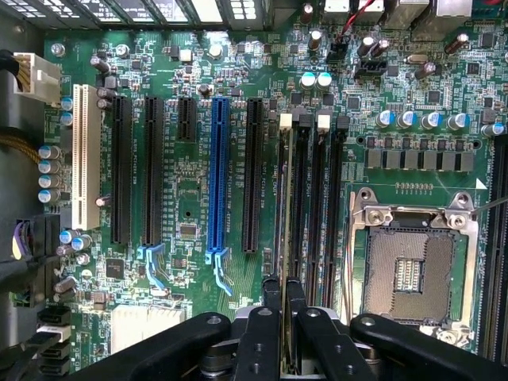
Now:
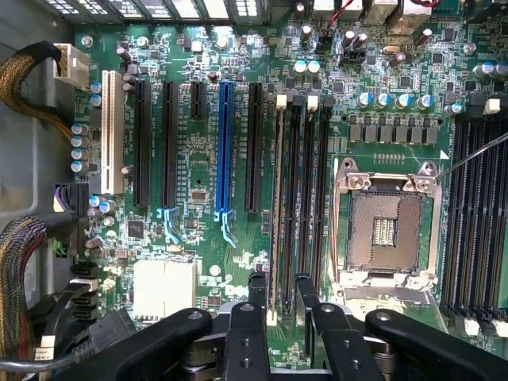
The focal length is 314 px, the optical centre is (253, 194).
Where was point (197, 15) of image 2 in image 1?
[185, 19]
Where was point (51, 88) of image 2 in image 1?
[14, 105]
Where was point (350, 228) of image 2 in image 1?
[367, 270]
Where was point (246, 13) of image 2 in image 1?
[243, 16]
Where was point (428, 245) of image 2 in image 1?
[461, 292]
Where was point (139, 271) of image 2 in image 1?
[118, 318]
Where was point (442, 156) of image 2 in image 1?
[478, 186]
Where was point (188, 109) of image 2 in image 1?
[175, 130]
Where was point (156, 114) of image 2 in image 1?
[138, 135]
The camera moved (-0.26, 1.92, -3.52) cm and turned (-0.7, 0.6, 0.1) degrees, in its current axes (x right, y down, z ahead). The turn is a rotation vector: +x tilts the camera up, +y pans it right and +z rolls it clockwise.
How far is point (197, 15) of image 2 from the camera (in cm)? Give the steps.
Same point in image 1: (185, 19)
Lens distortion: small
With the camera's turn undone = (185, 19) rotated by (0.7, -0.6, -0.1) degrees = (181, 14)
Parallax in x = 181 - 197 = -16 px
Pixels from centre = 181 - 253 = -72 px
Depth = (focal length × move right - pixels from centre × move ahead) / parallax = (314 × (-0.26) - (-72) × (-3.52)) / (-16) = (-81.64 - 253.44) / (-16) = -335.08 / (-16) = 20.9 cm
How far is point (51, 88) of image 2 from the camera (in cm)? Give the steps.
Same point in image 1: (14, 105)
Lens distortion: small
With the camera's turn undone = (14, 105) rotated by (0.7, -0.6, -0.1) degrees = (8, 101)
Parallax in x = 8 - 51 = -43 px
Pixels from centre = 8 - 253 = -245 px
Depth = (focal length × move right - pixels from centre × move ahead) / parallax = (314 × (-0.26) - (-245) × (-3.52)) / (-43) = (-81.64 - 862.4) / (-43) = -944.04 / (-43) = 22.0 cm
